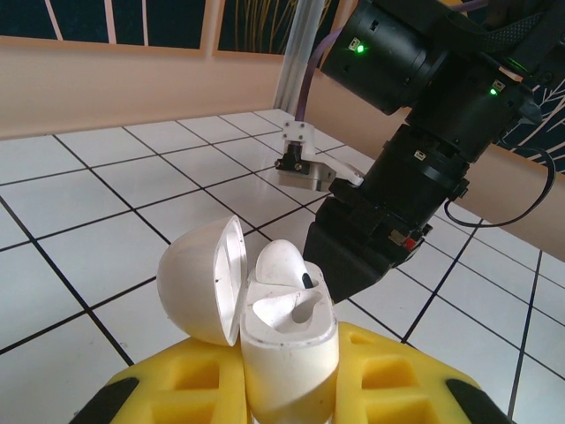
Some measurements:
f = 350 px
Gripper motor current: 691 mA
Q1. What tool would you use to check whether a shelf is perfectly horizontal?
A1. A spirit level

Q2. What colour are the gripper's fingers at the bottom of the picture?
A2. Yellow

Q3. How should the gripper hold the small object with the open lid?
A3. Grip it gently by its lower body and keep it upright so the open lid isn't strained and nothing falls out.

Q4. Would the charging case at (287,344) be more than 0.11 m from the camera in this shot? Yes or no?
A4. No

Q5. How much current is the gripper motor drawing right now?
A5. 691 mA

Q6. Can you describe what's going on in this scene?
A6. A gripper is holding a small white object with its lid open above a tiled surface. Behind it is a black robot arm with small green lights and a cable, and a low pale wall runs around the back.

